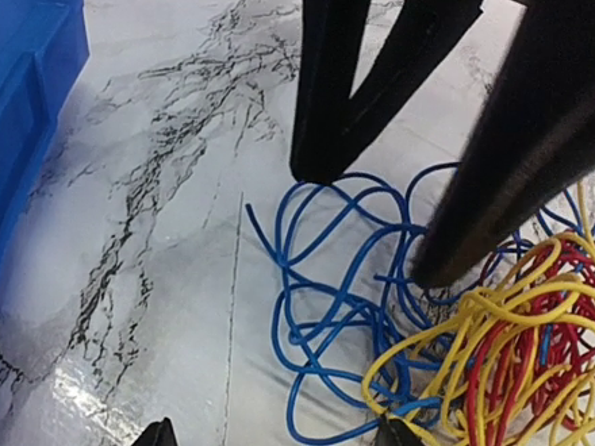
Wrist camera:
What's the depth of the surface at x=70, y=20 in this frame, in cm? 13.5 cm.
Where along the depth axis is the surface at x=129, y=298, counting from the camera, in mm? 142 mm.
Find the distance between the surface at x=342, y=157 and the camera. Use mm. 121 mm.
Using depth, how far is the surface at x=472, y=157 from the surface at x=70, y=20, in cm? 13.9 cm.
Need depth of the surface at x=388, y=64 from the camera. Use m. 0.119 m.
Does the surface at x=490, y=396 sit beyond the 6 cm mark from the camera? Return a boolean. True
